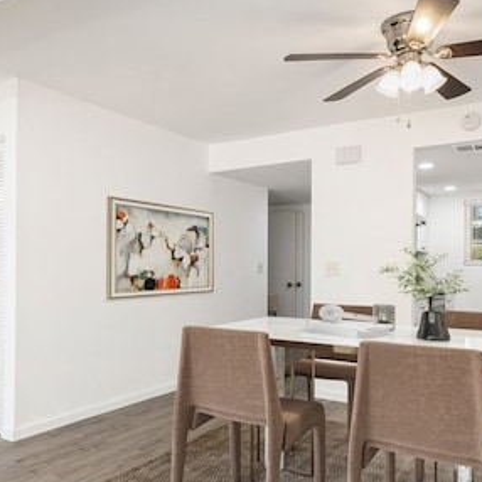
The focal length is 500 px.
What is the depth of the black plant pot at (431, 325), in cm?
228.3
